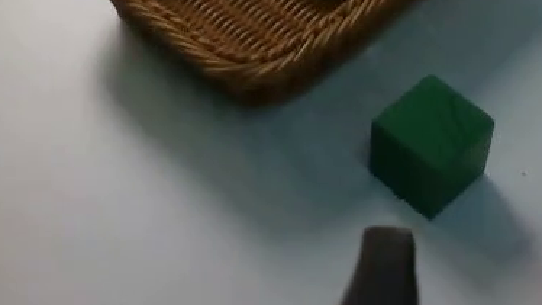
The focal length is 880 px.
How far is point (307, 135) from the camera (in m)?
0.542
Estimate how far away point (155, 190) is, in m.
0.511
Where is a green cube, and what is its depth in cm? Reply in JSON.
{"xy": [432, 144], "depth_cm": 47.8}
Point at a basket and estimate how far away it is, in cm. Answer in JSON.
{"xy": [165, 21], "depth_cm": 50.4}
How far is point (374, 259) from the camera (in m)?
0.106
